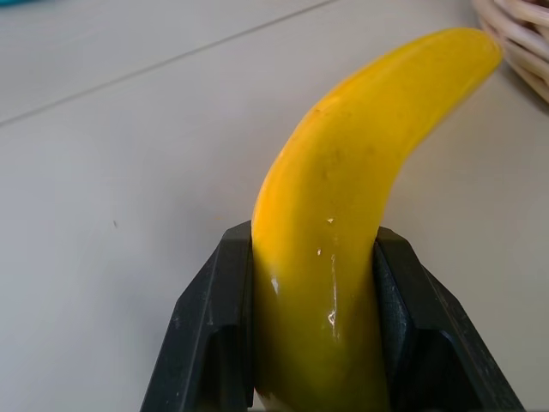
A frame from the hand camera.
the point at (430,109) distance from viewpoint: 104 mm
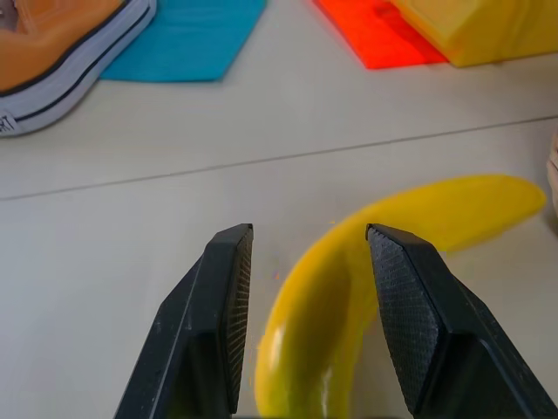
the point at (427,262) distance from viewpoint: 73 mm
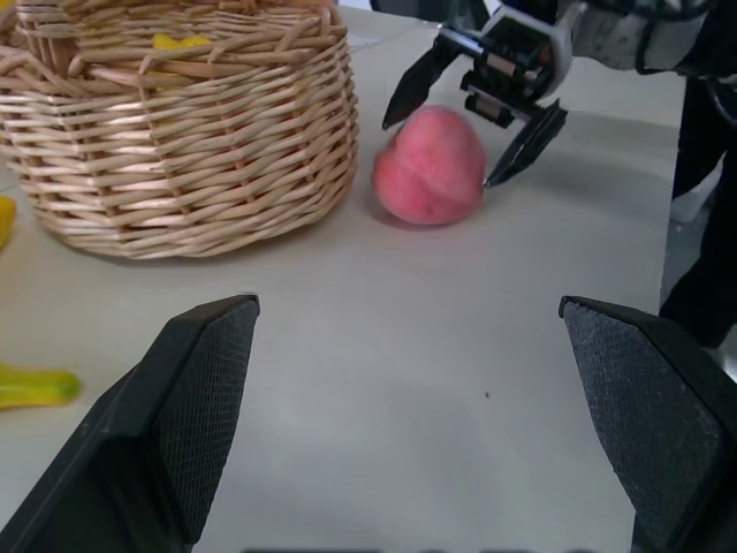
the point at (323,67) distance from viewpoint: 229 mm
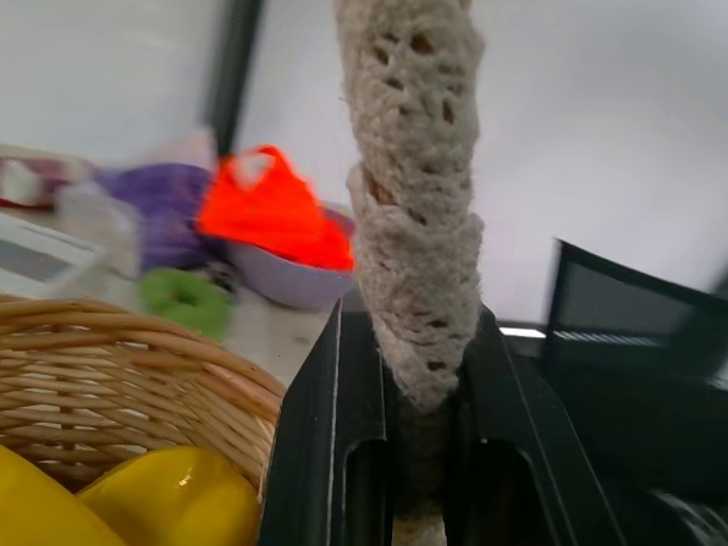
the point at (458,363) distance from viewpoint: 63 mm
